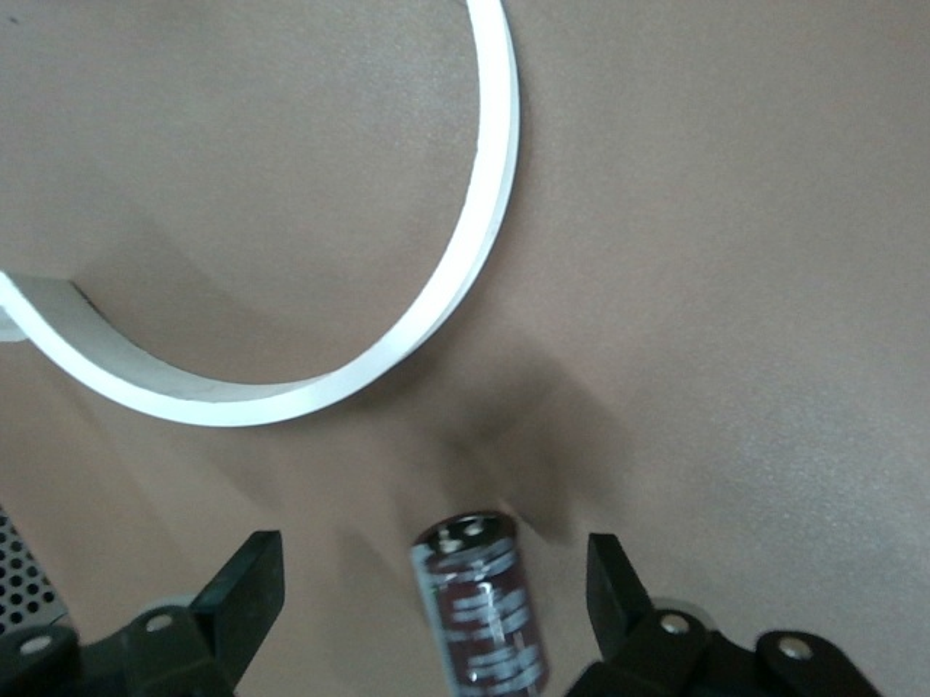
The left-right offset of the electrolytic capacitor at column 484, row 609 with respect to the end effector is 14 mm to the right.
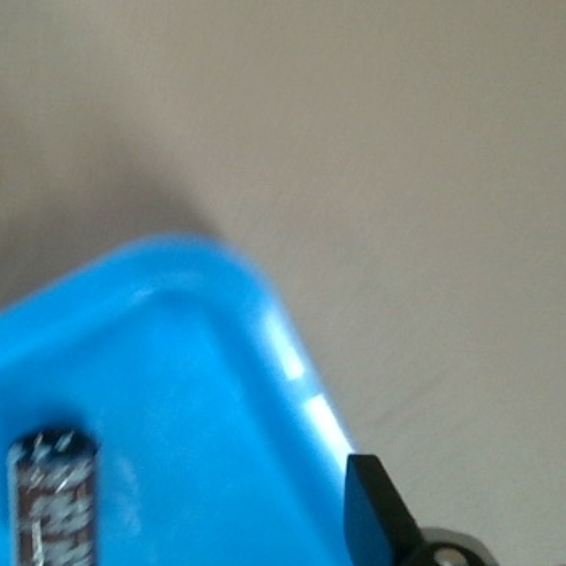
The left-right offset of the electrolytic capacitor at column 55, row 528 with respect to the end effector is 35 mm to the left.
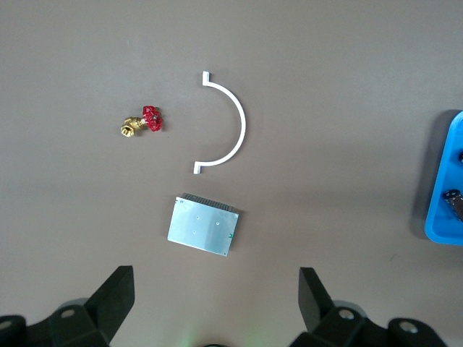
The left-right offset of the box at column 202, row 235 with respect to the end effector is 54 mm to the left.
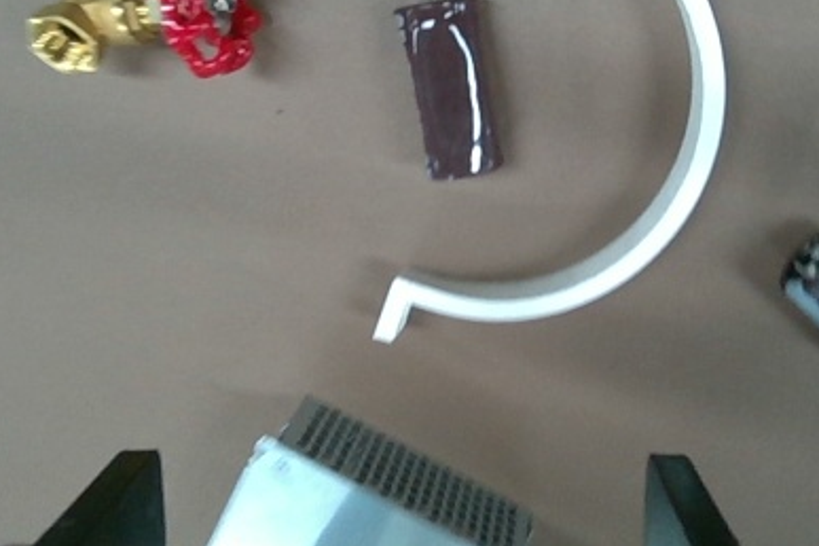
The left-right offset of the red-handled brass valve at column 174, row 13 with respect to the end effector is 81 mm to the left.
